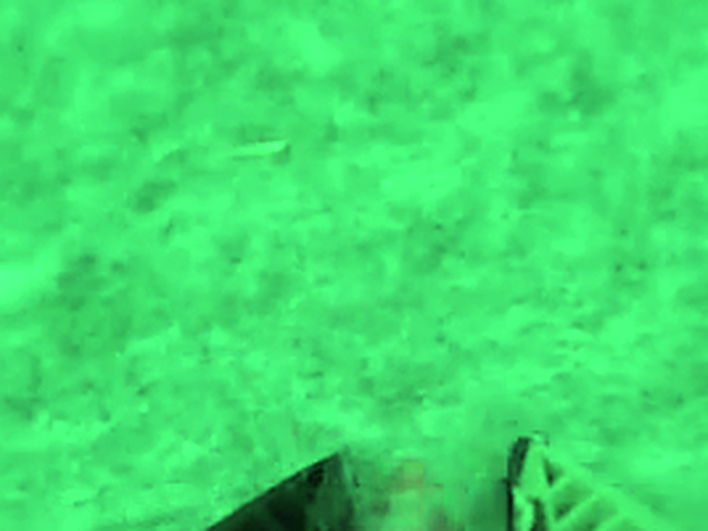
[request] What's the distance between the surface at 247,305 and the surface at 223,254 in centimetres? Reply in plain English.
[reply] About 0.5 cm, straight-line.
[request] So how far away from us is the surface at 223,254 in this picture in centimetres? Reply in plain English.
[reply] Looks like 10.8 cm.
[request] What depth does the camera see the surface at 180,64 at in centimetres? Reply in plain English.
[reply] Close to 10.0 cm.
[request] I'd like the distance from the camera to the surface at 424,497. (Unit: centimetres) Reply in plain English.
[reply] Approximately 11.9 cm.
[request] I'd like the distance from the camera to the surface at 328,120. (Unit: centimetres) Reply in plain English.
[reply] Its depth is about 10.2 cm.
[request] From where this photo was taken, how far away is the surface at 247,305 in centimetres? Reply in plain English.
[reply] The surface at 247,305 sits about 11.0 cm away.
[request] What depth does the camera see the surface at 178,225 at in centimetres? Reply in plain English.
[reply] Roughly 10.7 cm from the viewpoint.
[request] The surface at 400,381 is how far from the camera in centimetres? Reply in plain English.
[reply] Looks like 11.4 cm.
